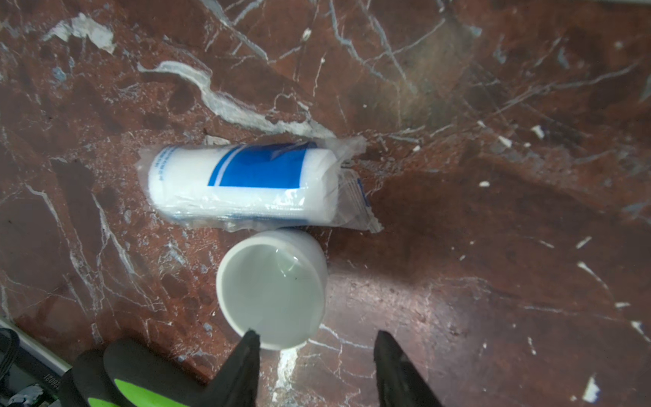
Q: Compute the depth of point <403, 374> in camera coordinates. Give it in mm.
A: 73
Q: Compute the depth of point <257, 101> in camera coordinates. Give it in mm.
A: 125
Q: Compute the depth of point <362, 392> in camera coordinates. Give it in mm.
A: 145
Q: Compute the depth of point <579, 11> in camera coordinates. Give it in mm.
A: 93
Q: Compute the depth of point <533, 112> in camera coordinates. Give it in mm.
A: 102
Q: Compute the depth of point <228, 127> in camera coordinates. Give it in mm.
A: 131
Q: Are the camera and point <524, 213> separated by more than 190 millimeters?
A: no
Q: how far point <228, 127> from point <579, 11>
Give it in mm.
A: 148
